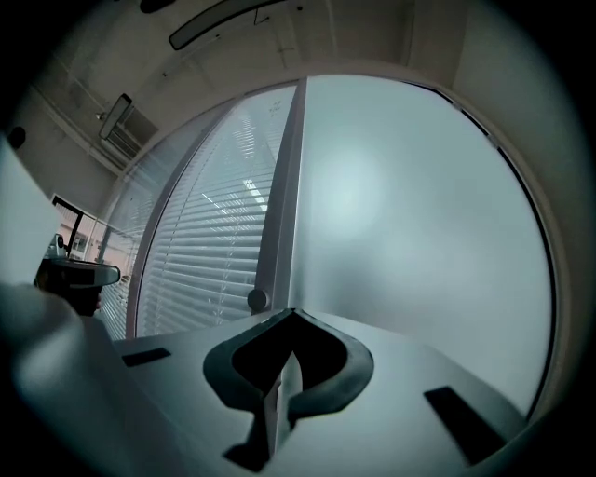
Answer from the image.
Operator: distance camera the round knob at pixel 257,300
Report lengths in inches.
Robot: roughly 7 inches
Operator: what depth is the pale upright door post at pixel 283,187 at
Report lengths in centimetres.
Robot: roughly 25 centimetres
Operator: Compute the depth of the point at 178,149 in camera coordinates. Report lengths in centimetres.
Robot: roughly 53 centimetres
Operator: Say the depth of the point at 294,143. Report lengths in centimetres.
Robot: roughly 30 centimetres
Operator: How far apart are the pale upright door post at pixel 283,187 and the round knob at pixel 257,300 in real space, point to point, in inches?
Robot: roughly 8 inches
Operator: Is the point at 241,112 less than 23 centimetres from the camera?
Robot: no
